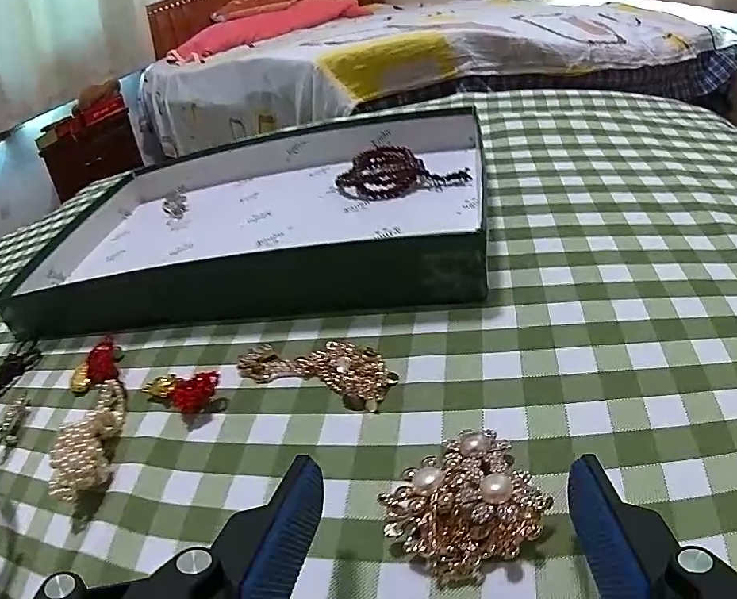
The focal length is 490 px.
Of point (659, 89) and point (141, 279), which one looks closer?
point (141, 279)

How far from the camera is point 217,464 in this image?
169 millimetres

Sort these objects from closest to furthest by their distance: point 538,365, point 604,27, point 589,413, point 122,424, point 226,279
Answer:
1. point 589,413
2. point 538,365
3. point 122,424
4. point 226,279
5. point 604,27

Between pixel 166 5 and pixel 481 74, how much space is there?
2187mm

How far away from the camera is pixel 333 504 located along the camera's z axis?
0.146 m

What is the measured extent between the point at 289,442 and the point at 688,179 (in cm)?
30.8

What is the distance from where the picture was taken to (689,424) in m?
0.136

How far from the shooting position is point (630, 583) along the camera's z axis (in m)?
0.063

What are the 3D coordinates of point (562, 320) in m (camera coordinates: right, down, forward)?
(0.081, 0.008, 0.193)

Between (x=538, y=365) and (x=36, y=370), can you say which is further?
(x=36, y=370)

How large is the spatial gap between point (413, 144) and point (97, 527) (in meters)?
0.340

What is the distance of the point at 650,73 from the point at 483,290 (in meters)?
1.108

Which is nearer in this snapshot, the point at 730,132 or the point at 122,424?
the point at 122,424

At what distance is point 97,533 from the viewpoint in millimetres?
151

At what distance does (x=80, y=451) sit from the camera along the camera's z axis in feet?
0.532

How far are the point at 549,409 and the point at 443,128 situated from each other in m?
0.274

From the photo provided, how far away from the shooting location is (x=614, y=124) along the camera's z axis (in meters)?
0.381

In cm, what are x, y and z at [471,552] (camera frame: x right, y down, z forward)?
(2.6, 6.8, 11.7)

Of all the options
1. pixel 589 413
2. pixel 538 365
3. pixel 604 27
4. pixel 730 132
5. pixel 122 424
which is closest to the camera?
pixel 589 413

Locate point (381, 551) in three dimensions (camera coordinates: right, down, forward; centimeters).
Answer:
(0.2, 7.3, 12.9)

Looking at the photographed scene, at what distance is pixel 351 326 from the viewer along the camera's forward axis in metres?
0.219

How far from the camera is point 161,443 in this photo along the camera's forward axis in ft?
0.603

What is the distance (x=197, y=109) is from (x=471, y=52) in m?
0.845
